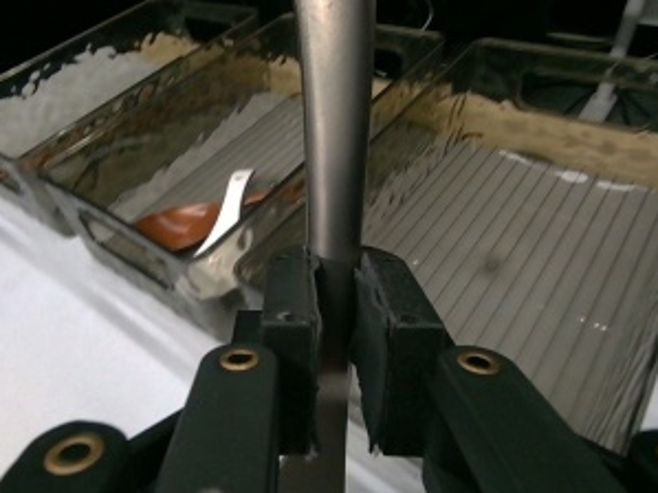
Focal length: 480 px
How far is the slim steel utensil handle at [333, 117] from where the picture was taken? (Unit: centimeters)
Approx. 8.0 cm
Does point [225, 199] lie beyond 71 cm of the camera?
No
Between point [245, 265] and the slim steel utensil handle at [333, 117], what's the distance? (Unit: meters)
Approx. 0.143 m
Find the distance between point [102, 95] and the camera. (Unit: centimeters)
Approx. 49.1 cm
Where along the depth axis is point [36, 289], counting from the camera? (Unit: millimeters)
Approx. 321 mm
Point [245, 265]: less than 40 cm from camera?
Yes
